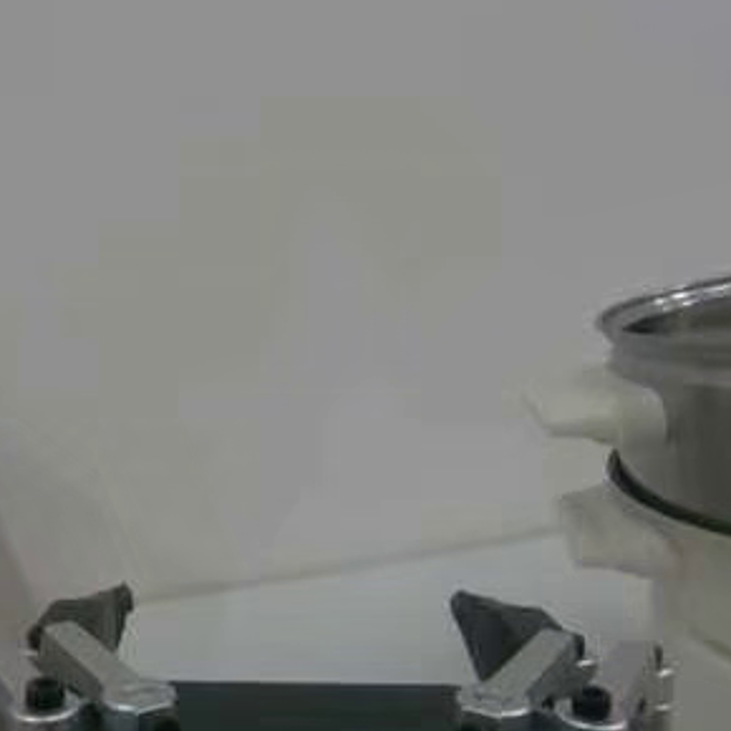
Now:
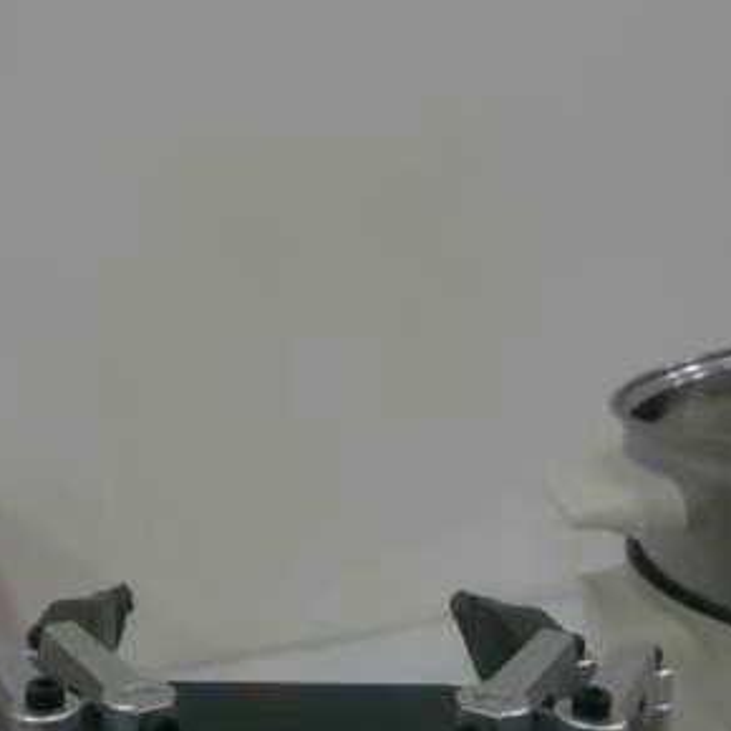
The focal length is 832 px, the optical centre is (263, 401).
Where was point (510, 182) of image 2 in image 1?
[509, 115]
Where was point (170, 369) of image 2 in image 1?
[163, 298]
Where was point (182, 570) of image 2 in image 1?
[172, 499]
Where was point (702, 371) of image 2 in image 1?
[690, 298]
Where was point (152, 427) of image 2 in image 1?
[144, 356]
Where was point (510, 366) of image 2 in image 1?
[503, 302]
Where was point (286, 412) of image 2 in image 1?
[278, 343]
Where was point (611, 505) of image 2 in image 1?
[591, 414]
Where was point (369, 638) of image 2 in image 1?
[355, 569]
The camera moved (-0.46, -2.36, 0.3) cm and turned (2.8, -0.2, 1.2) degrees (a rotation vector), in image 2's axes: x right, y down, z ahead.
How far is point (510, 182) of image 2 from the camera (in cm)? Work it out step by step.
Match in image 1: (509, 115)
Lens distortion: small
With the camera's turn undone = (509, 115) rotated by (-2.8, 0.2, -1.2) degrees = (503, 154)
Disparity in y = 154 − 182 = -28 px
Pixels from centre = 154 − 401 = -247 px
Depth = (focal length × move down − pixels from centre × move ahead) / disparity = (832 × (-2.36) − (-247) × 0.3) / (-28) = (-1963.52 − (-74.1)) / (-28) = -1889.42 / (-28) = 67.5 cm
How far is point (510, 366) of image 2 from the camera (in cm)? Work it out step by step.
Match in image 1: (503, 302)
Lens distortion: small
With the camera's turn undone = (503, 302) rotated by (-2.8, 0.2, -1.2) degrees = (503, 338)
Disparity in y = 338 − 366 = -28 px
Pixels from centre = 338 − 401 = -63 px
Depth = (focal length × move down − pixels from centre × move ahead) / disparity = (832 × (-2.36) − (-63) × 0.3) / (-28) = (-1963.52 − (-18.9)) / (-28) = -1944.62 / (-28) = 69.5 cm
